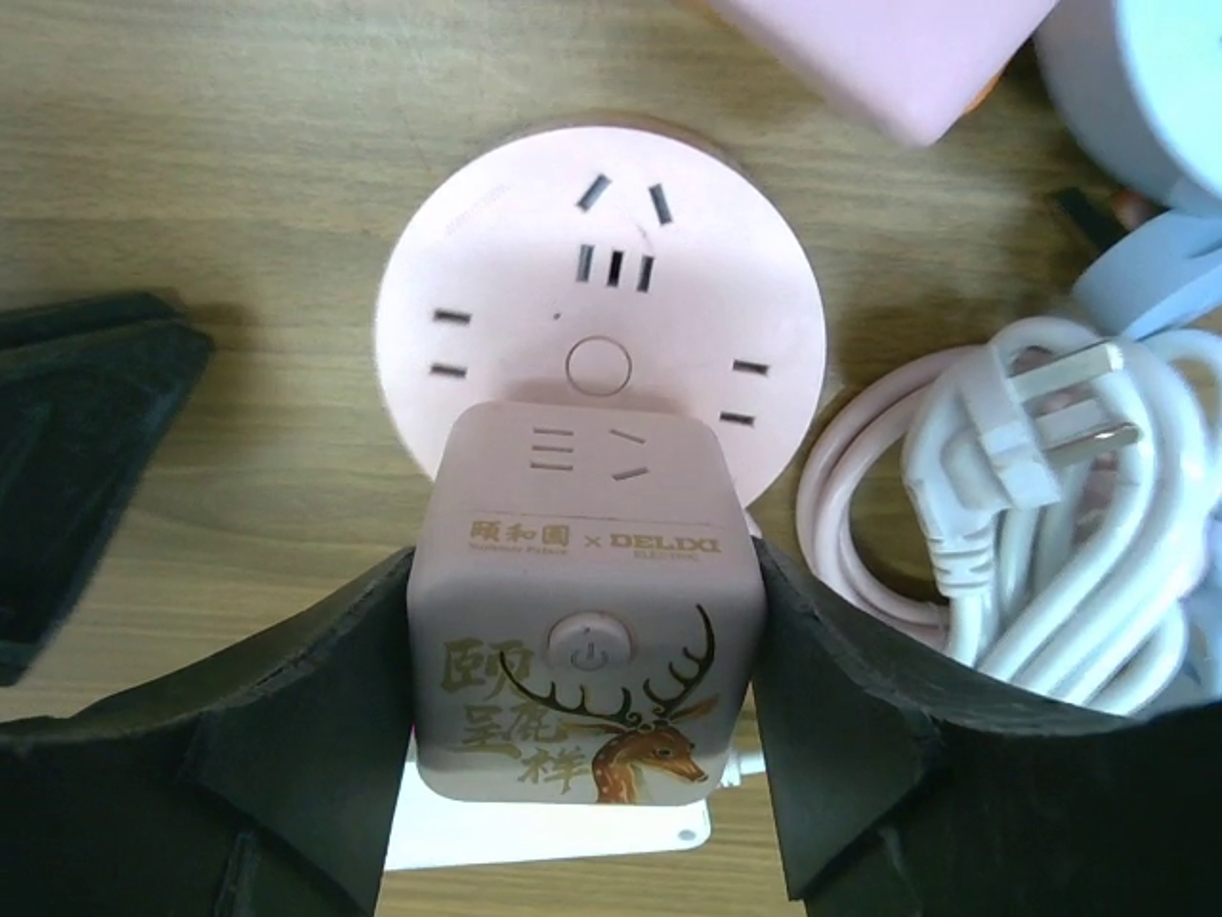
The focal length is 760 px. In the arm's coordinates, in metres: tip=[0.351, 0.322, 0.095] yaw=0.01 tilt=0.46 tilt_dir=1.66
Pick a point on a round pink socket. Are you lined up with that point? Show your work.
Round pink socket: at (592, 266)
Where the gripper would land: (588, 561)
Offset right in the image ≈ 0.001 m
Offset up in the image ≈ 0.052 m
Image right, in the arm's axes = (cos(yaw), sin(yaw)) = (cos(0.01), sin(0.01)) = (1.000, 0.010)
Image up, in the arm's axes = (-sin(yaw), cos(yaw)) = (-0.010, 1.000)
Move = offset right × image right + offset up × image up = 0.001 × (1.000, 0.010) + 0.052 × (-0.010, 1.000) = (0.000, 0.052) m
Target = tip + move = (0.351, 0.322) + (0.000, 0.052) = (0.351, 0.374) m
Length of the move = √(0.000² + 0.052²) = 0.052 m
Lined up (within 0.02 m)? 0.052 ≥ 0.02, so no
